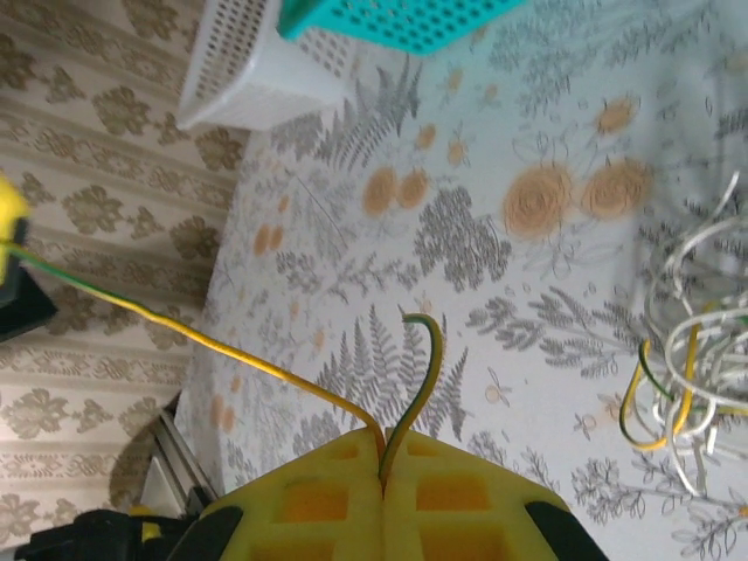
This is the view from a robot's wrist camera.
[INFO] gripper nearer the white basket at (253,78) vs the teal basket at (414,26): The teal basket
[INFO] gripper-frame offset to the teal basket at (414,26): Right: 25 mm / up: 97 mm / forward: 272 mm
